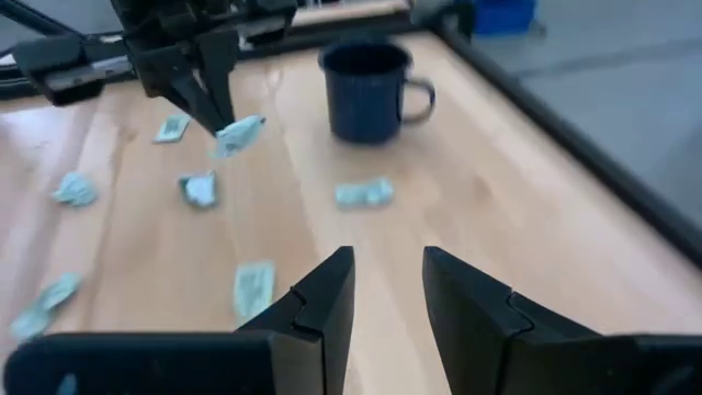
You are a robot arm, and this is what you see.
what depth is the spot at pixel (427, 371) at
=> 9.8 inches
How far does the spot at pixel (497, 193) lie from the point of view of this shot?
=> 14.2 inches
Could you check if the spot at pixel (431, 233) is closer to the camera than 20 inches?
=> yes
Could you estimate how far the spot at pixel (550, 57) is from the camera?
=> 87.7 inches
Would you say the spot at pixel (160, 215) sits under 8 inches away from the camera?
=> no
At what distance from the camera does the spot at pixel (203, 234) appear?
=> 13.0 inches
